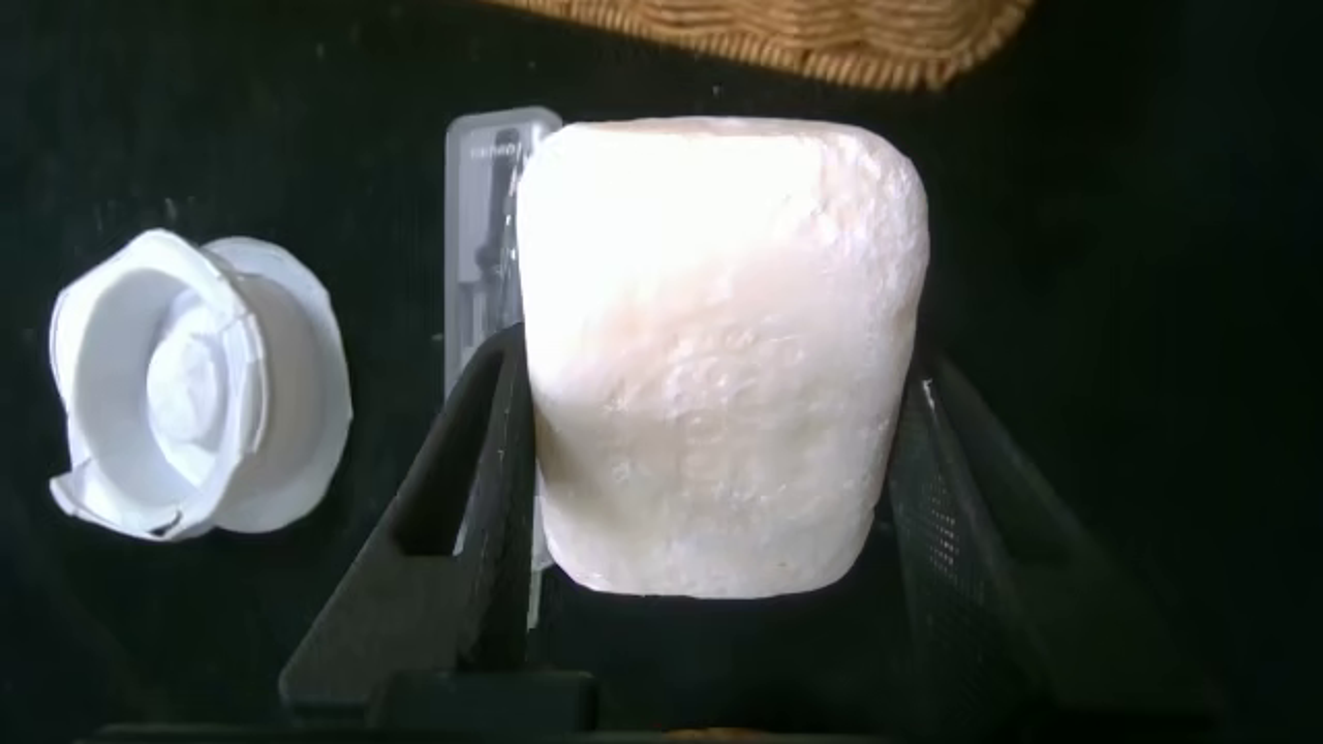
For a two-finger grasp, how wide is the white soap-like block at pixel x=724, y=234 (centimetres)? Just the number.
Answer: 6.2
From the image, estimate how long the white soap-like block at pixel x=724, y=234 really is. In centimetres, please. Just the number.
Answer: 8.7
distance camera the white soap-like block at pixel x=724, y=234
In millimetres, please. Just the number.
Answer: 98
